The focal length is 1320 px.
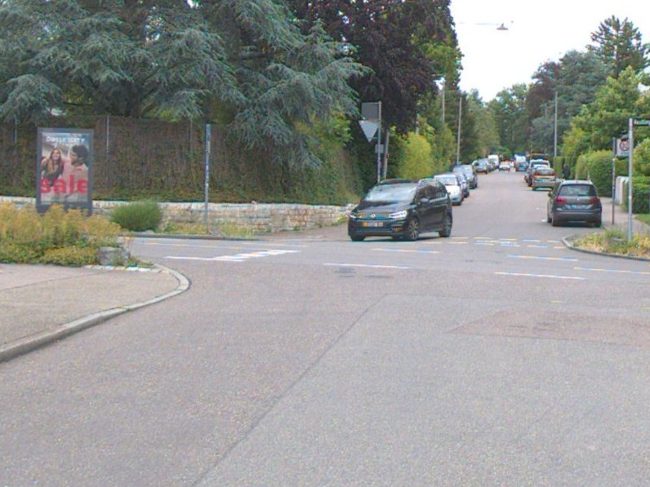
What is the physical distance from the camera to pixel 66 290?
17.0 m

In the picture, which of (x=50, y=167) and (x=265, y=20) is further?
(x=265, y=20)

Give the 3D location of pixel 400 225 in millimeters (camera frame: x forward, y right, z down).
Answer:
(35803, 2054, -455)

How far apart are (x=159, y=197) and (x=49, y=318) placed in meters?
25.7

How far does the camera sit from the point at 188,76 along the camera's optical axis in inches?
1500

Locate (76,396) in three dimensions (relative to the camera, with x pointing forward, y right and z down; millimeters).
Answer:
(9399, -1686, 996)

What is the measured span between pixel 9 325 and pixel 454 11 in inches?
1927

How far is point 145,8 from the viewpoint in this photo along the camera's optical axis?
129 feet

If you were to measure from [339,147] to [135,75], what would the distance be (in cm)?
1242

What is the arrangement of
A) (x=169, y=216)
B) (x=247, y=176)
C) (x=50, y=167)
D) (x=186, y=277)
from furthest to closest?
(x=247, y=176) > (x=169, y=216) > (x=50, y=167) > (x=186, y=277)

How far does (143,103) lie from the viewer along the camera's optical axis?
40365 mm

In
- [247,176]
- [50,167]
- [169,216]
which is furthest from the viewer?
[247,176]

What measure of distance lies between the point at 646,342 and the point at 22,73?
2948 centimetres

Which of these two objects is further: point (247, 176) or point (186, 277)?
point (247, 176)

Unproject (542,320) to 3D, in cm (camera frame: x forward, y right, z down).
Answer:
(1383, 229, 77)

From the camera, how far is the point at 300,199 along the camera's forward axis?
4365cm

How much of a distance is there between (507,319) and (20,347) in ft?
16.0

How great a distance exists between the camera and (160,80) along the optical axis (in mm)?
37824

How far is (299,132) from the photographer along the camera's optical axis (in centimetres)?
4202

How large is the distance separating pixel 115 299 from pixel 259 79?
26.0 m

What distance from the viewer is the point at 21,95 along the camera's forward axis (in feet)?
122

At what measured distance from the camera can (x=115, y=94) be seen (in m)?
39.5
